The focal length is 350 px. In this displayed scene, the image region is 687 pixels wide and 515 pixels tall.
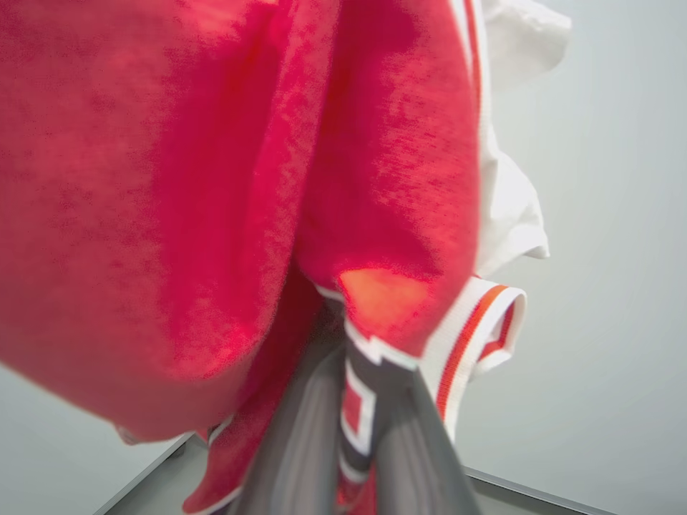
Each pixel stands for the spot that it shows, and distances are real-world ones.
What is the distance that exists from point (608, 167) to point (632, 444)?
0.422 meters

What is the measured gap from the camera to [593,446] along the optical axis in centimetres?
54.1

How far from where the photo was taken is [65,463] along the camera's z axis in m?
0.515

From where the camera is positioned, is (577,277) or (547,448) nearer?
(577,277)

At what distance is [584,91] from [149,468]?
0.931 meters

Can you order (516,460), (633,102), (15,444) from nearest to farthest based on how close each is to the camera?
(633,102)
(15,444)
(516,460)

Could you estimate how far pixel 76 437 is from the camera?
0.526m

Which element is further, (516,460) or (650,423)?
(516,460)

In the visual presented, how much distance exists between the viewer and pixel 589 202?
1.487 ft

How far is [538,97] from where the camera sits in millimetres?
437

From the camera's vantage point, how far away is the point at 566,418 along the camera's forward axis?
0.548 metres

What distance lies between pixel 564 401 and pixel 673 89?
449 millimetres

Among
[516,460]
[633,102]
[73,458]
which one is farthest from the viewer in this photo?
[516,460]

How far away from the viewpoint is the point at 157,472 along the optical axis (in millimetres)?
726

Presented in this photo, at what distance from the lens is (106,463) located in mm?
576

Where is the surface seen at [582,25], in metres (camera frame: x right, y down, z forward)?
(0.279, -0.271, 0.393)

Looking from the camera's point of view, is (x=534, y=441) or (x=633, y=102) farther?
(x=534, y=441)

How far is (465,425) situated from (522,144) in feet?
1.586

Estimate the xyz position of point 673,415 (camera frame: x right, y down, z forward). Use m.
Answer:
(0.472, 0.226, 0.480)

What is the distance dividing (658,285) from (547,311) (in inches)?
5.41

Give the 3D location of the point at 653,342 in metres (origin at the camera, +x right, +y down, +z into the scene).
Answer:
(0.427, 0.118, 0.468)

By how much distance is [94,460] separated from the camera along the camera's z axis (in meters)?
0.556

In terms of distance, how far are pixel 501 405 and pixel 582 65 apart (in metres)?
0.515
